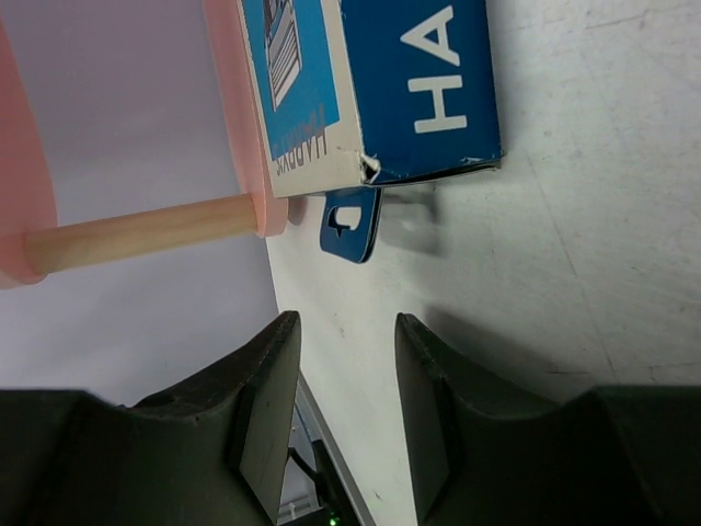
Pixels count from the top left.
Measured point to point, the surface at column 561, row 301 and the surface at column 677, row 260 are 1.0 in apart.
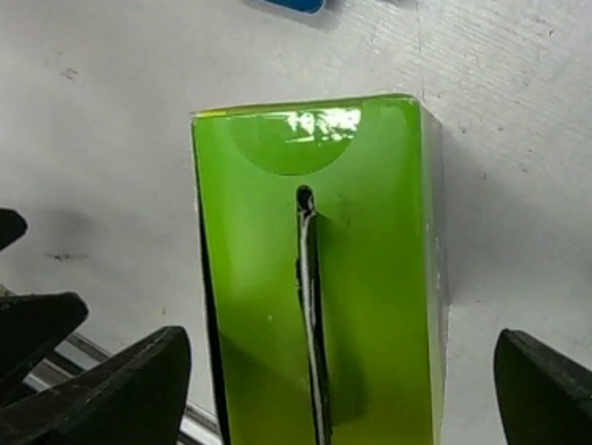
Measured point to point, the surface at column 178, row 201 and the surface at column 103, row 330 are 3.7 in apart.
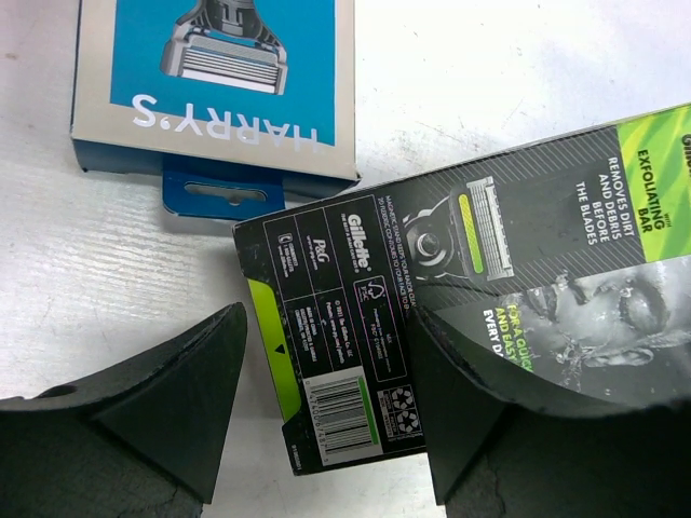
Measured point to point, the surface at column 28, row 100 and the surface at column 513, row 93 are 11.2 in apart.
